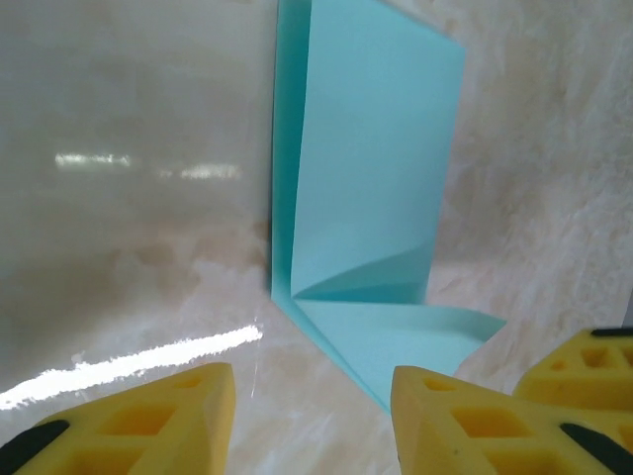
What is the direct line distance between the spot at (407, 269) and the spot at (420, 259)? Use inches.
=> Close to 0.4 in.
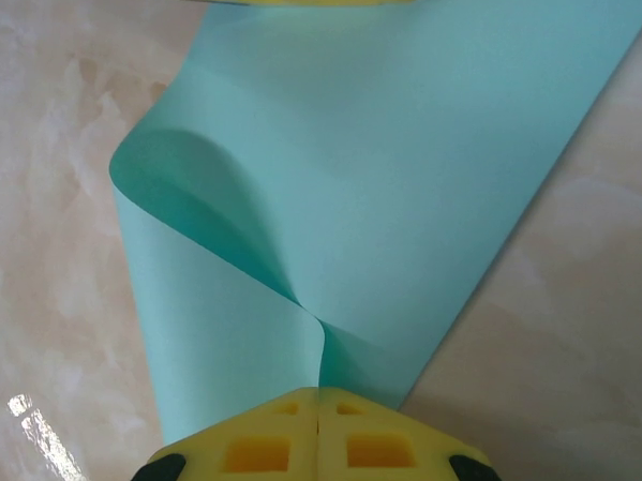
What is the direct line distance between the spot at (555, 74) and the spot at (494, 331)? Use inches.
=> Close to 1.9 in.
